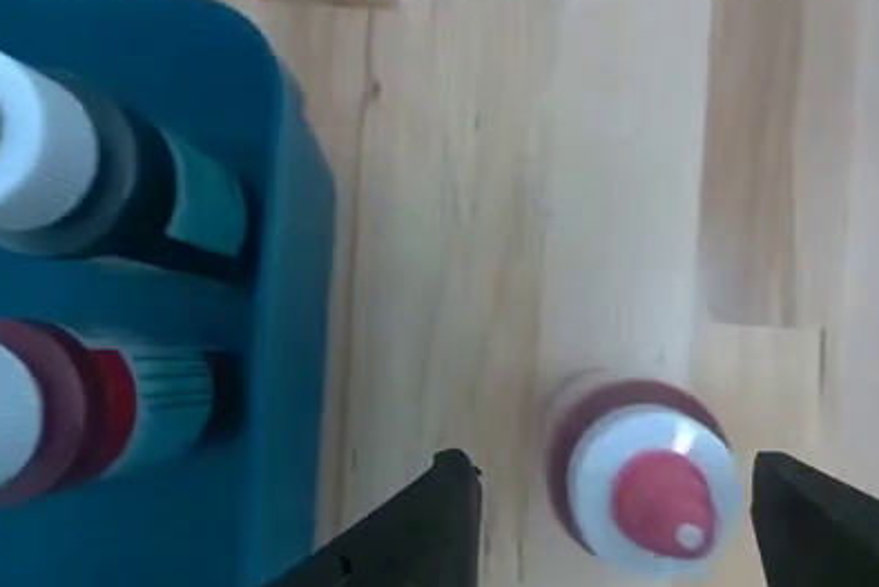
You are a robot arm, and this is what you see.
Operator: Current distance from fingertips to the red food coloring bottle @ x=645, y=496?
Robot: 0.5 centimetres
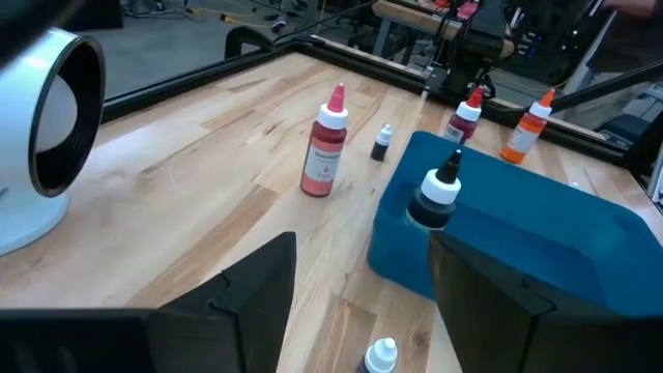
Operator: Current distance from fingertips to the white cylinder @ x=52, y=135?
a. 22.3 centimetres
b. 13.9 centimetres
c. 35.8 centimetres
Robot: a
